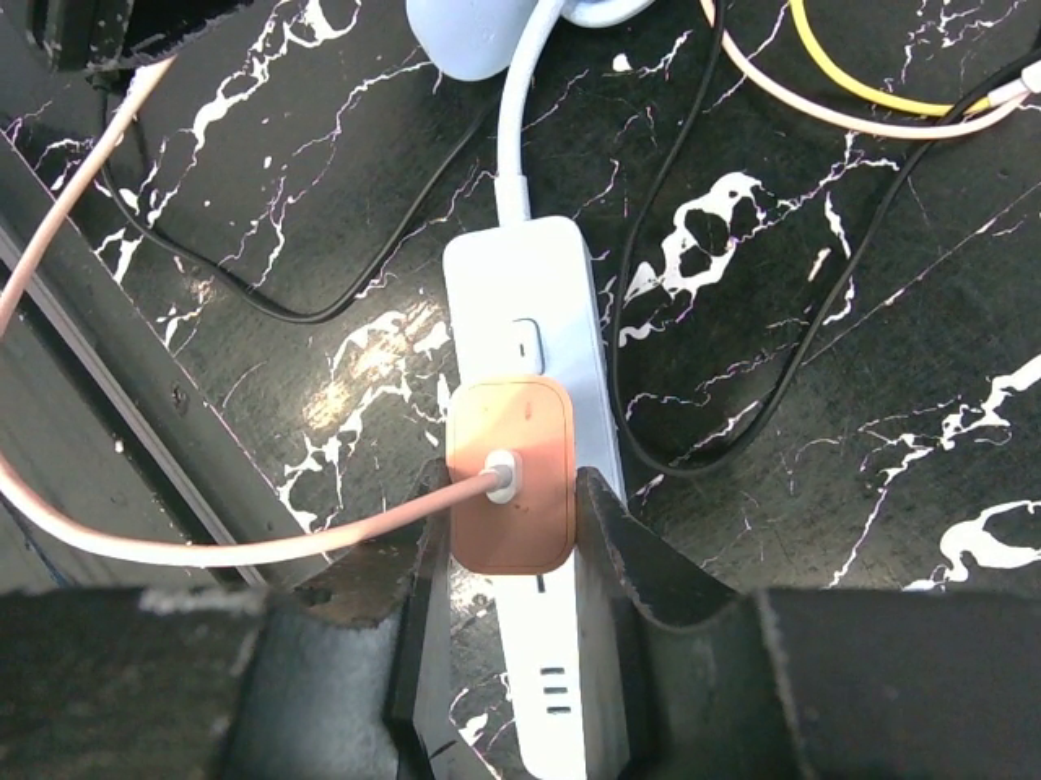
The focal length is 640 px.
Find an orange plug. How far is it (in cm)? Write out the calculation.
Location: (521, 426)
Endpoints: (510, 377), (510, 574)
Span in the image = 574 − 377 = 197 px
Actual span ≈ 4.1 cm
Distance from the camera = focal length × actual span ÷ span in the image = 640 × 4.1 ÷ 197 = 13.3 cm
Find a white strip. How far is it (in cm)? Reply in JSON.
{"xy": [529, 278], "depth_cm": 19.0}
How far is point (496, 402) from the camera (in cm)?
13.7
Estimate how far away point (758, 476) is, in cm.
20.6
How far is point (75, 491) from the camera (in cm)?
26.3
